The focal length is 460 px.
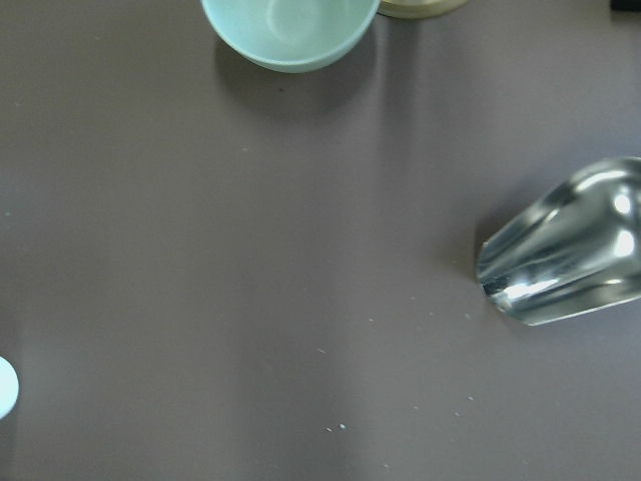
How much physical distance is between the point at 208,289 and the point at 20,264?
0.548 ft

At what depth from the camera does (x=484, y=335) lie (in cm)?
35.6

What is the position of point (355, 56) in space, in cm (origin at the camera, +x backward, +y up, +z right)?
(-37.9, 14.9, 2.7)

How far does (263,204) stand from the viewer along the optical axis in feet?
1.242

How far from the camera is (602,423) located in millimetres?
344

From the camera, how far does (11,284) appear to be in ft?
1.294

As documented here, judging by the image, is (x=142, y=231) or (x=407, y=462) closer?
(x=407, y=462)

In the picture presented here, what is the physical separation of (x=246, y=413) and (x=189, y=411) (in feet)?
0.154

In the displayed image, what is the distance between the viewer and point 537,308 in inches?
13.65

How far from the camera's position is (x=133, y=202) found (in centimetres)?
38.9

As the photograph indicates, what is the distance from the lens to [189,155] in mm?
387

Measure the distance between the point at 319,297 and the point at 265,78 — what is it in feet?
0.611

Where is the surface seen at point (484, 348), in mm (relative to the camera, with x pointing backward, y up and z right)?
(-355, -84, 125)

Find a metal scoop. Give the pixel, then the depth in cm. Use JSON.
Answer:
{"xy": [566, 245], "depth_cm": 33.0}

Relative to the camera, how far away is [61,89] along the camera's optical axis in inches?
15.82

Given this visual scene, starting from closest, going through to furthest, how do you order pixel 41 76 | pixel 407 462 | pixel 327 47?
pixel 407 462, pixel 327 47, pixel 41 76

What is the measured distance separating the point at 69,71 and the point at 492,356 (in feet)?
1.393

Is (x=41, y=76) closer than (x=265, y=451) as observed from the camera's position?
No
